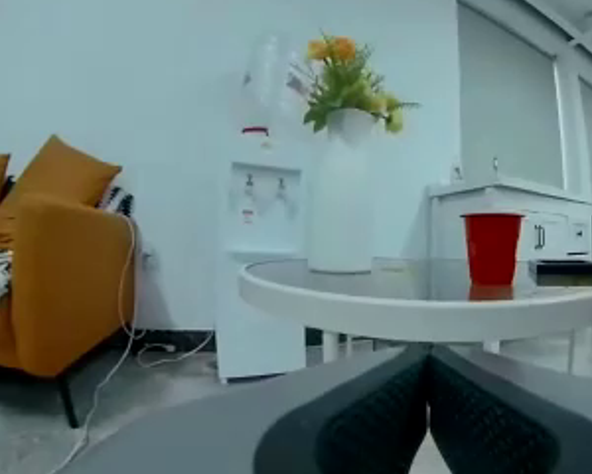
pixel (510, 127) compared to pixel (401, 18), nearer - pixel (401, 18)
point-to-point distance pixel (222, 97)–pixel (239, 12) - 48 cm
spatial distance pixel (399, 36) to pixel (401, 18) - 15 cm
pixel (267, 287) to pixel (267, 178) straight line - 83 cm
